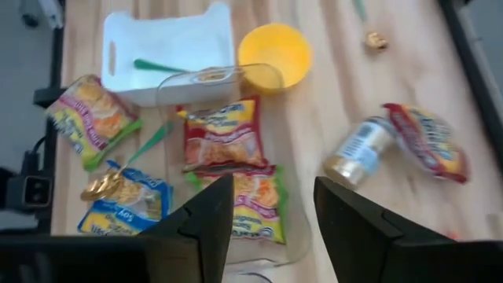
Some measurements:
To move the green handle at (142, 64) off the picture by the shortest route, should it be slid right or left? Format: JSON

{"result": "left"}

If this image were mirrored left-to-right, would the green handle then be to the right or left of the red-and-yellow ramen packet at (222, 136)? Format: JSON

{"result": "right"}

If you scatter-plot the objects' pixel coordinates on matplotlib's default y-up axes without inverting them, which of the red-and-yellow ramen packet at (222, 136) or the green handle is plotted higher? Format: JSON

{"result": "the red-and-yellow ramen packet"}

